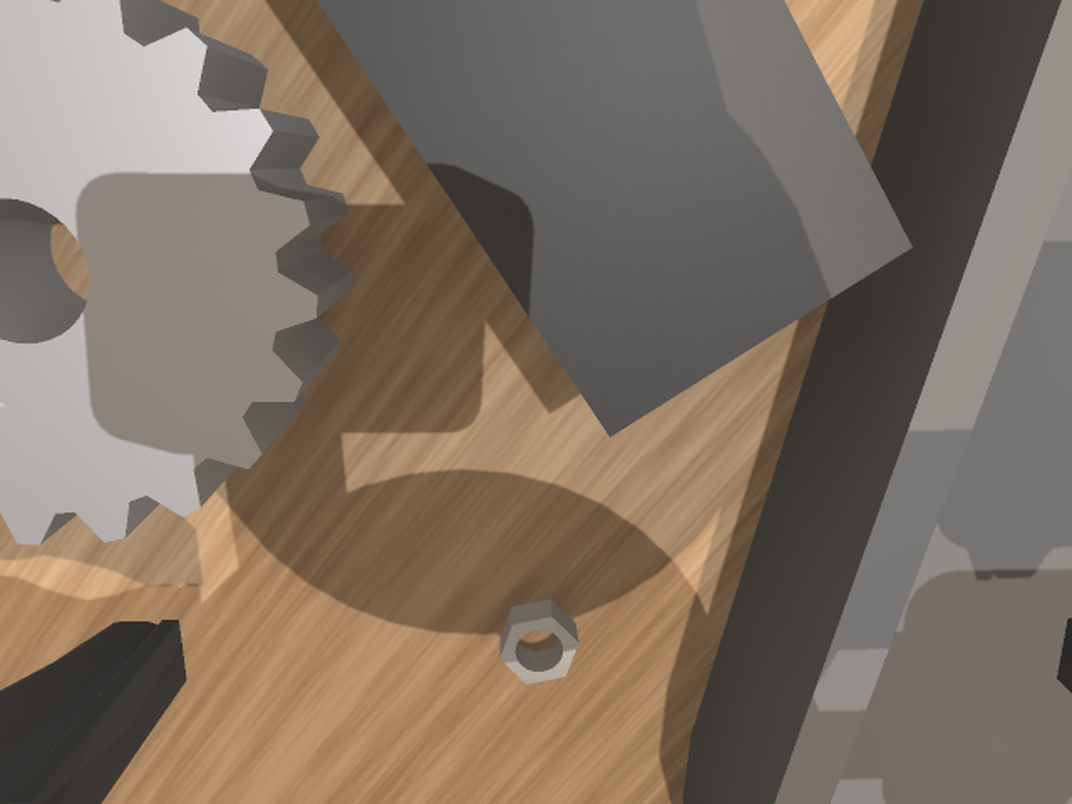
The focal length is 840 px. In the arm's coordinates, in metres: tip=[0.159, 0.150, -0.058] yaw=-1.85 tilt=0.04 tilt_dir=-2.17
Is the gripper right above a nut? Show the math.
Nut: at (545, 659)
Where the gripper would land: (605, 580)
Offset right in the picture ≈ -0.008 m
Offset up in the picture ≈ -0.012 m
Picture right, in the arm's axes = (cos(yaw), sin(yaw)) = (cos(-1.85), sin(-1.85)) = (-0.276, -0.961)
Picture up, in the arm's axes = (-sin(yaw), cos(yaw)) = (0.961, -0.276)
Move = offset right · picture right + offset up · picture up = -0.008 · (-0.276, -0.961) + (-0.012) · (0.961, -0.276) = (-0.009, 0.011) m
Goal = tip + move = (0.159, 0.150) + (-0.009, 0.011) = (0.150, 0.161) m
Distance to move = √((-0.009)² + 0.011²) = 0.014 m
Lined up (within 0.02 m)? 0.014 < 0.02, so yes
